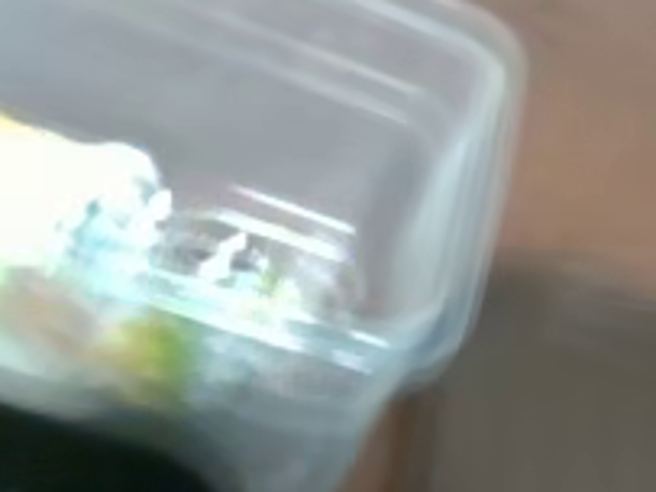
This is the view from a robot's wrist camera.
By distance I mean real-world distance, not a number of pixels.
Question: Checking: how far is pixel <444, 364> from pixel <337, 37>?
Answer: Roughly 11 centimeters in a straight line.

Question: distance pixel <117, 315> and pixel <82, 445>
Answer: It's about 6 centimeters.

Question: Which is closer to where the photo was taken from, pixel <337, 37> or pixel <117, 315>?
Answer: Pixel <117, 315> is in front.

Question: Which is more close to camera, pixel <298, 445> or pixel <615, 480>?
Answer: That would be pixel <298, 445>.

